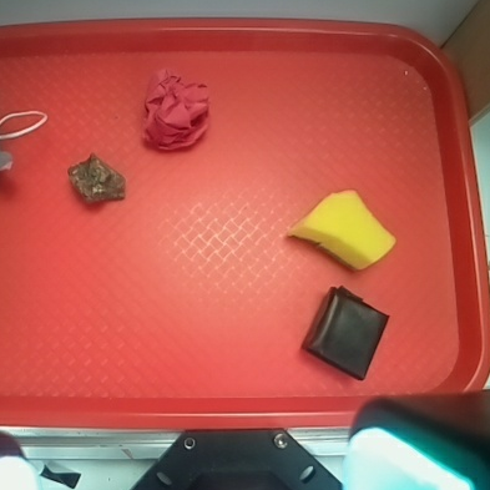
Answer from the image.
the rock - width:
3.0 centimetres
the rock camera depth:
26.9 centimetres
